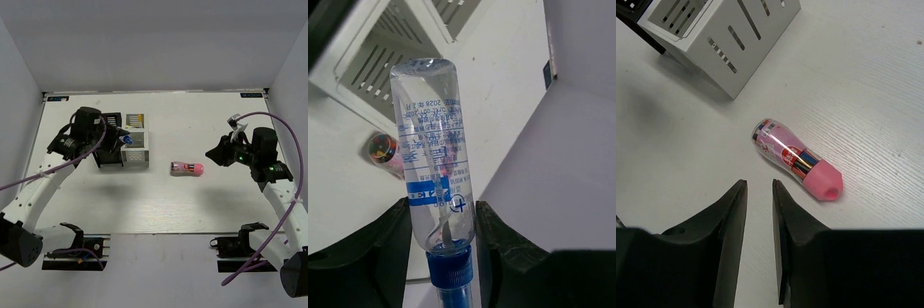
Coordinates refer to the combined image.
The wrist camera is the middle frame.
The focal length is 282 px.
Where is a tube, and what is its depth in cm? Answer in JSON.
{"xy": [433, 150], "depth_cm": 12.6}
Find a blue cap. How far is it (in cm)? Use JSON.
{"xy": [448, 282], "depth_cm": 13.5}
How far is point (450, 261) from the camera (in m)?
0.133
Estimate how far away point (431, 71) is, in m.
0.124
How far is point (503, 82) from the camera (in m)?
0.622
